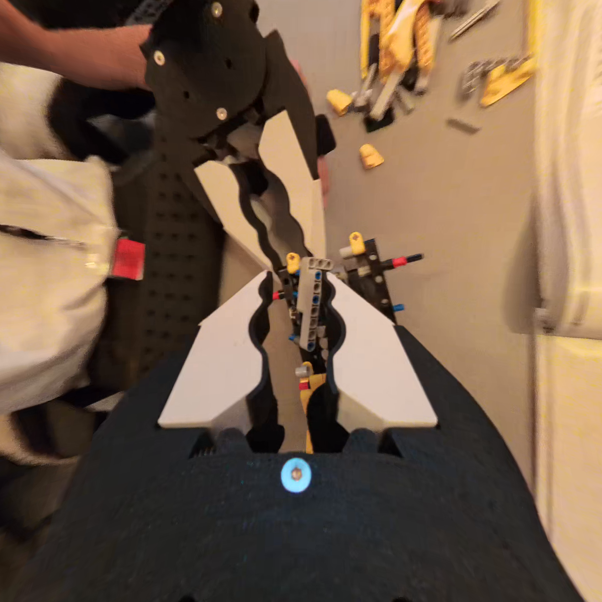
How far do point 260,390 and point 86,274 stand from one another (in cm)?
39.4

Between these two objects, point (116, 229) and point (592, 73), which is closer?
point (592, 73)

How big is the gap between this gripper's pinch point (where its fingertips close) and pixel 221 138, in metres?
0.103

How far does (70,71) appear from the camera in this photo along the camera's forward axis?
0.859ft

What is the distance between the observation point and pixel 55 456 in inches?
15.54

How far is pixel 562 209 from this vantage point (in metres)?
0.165

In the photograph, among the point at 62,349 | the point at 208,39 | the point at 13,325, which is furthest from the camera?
the point at 62,349

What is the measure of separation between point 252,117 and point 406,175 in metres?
0.132

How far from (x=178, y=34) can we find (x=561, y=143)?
24.9 centimetres

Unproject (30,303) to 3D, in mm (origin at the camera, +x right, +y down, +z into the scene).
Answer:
(-324, 3, 303)

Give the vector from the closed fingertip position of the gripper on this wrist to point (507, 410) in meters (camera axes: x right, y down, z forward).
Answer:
(0.151, 0.095, 0.031)

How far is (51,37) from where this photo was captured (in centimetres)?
22.9

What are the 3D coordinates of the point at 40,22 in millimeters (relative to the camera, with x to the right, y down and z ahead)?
(-81, -86, 78)

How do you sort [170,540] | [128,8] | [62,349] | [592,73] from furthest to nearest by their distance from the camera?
1. [62,349]
2. [592,73]
3. [128,8]
4. [170,540]

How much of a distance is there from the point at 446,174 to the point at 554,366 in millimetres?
159

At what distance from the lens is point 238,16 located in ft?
0.415

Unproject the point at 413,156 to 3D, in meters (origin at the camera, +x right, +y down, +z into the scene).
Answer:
(0.093, -0.119, 0.209)

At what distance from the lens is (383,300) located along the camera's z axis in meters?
0.172

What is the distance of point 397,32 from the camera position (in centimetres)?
18.8

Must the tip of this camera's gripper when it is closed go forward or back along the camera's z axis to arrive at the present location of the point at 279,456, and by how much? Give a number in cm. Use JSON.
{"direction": "back", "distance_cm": 10.0}

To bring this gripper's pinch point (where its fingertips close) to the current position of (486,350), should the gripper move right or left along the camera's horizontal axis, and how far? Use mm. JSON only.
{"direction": "right", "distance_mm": 140}

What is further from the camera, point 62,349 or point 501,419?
point 62,349

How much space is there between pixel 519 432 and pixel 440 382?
0.572ft

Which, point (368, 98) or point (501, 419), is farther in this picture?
point (368, 98)

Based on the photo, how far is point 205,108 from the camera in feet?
0.484

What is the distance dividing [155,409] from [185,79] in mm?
174

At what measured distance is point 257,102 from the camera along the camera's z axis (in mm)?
148
